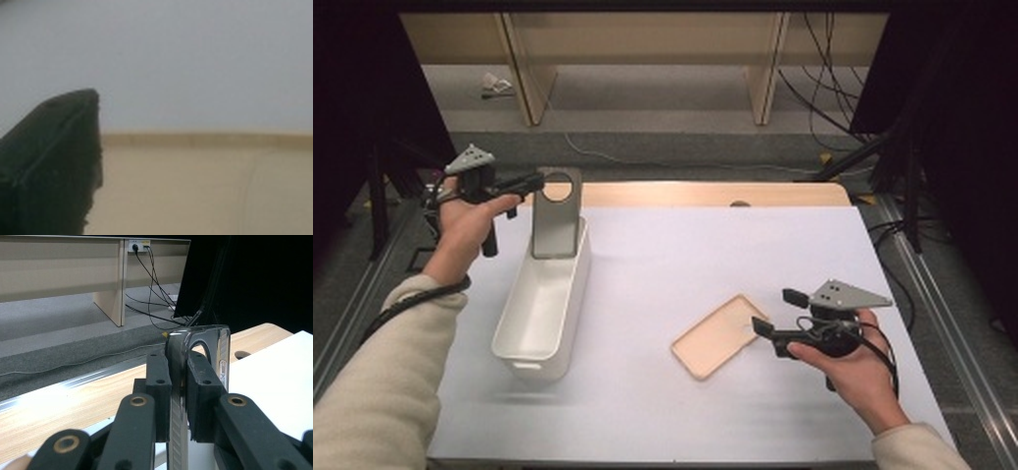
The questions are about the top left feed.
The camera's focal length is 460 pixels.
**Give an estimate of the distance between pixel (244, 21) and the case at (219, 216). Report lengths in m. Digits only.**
0.149

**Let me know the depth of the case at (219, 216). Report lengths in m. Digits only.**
0.205

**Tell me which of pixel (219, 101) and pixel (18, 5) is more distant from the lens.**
pixel (18, 5)

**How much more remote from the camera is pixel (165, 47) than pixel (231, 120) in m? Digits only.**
0.055

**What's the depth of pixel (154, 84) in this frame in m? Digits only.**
0.276

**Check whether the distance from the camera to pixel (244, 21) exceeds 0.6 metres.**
nope

